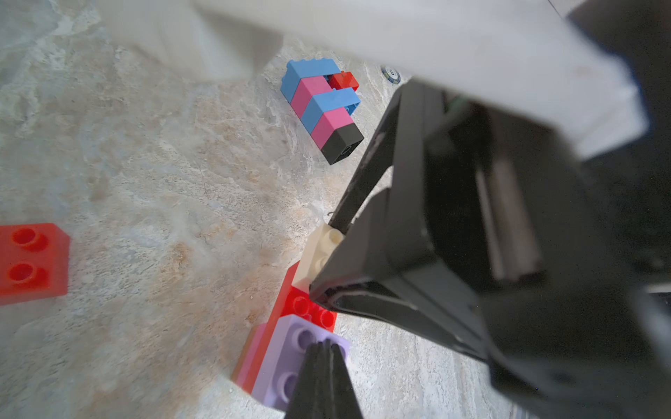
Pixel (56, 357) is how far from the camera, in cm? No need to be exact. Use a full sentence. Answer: The distance from the camera to pixel (56, 357) is 12 centimetres.
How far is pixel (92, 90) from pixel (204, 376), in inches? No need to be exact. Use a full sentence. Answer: The vector from pixel (92, 90) to pixel (204, 376) has a length of 8 inches.
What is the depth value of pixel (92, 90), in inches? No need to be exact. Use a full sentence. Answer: Pixel (92, 90) lies at roughly 7 inches from the camera.
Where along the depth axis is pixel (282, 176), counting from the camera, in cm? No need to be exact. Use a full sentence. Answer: From the viewpoint of this photo, pixel (282, 176) is 22 centimetres away.
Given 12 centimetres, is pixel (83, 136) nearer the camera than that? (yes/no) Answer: no
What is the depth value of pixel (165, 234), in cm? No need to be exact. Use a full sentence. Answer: Pixel (165, 234) lies at roughly 16 centimetres from the camera.
